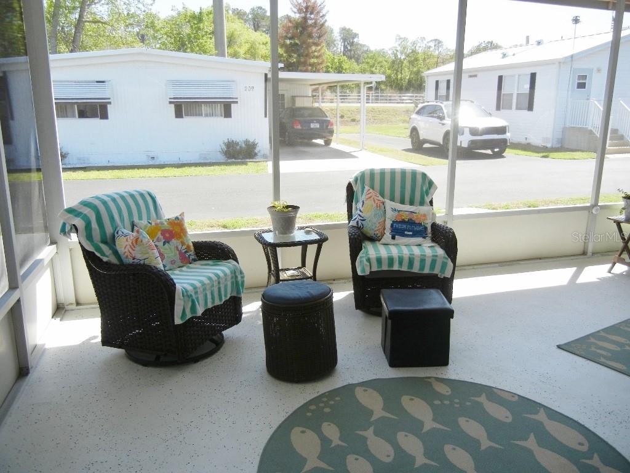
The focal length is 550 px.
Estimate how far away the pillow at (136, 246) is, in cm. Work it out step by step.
Opposite edges: (116, 230), (164, 270)
Actual size ≈ 37.8 cm
Apparent size = √((164 - 116)² + (270 - 230)²) = 62 px
Depth = focal length × actual size / apparent size = 550 × 37.8 / 62 = 335.3 cm
